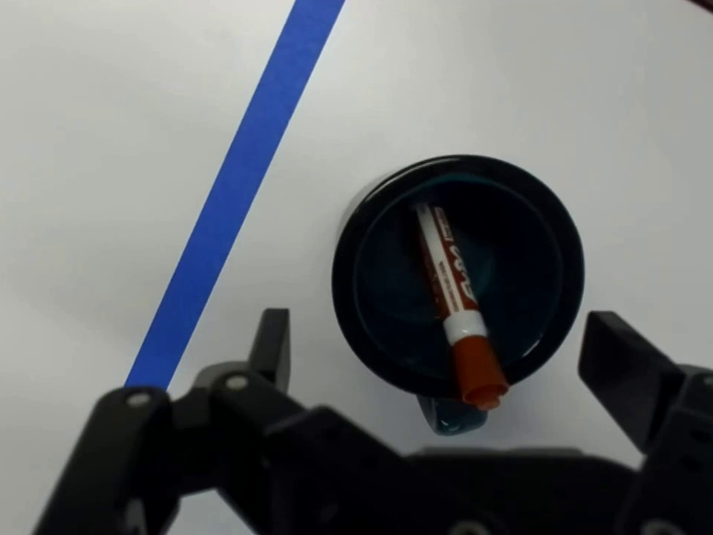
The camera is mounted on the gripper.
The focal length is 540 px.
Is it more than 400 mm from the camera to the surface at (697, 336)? No.
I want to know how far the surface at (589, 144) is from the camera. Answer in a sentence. In camera coordinates, the surface at (589, 144) has a depth of 307 mm.
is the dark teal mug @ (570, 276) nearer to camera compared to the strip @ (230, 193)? Yes.
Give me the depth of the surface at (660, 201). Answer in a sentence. The distance between the lens and the surface at (660, 201) is 315 mm.
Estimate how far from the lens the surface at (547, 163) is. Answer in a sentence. The camera sees the surface at (547, 163) at a depth of 307 mm.
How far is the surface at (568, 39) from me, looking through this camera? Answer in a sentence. The z-distance from the camera to the surface at (568, 39) is 297 mm.
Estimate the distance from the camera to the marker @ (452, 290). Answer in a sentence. From where the picture was taken, the marker @ (452, 290) is about 242 mm away.
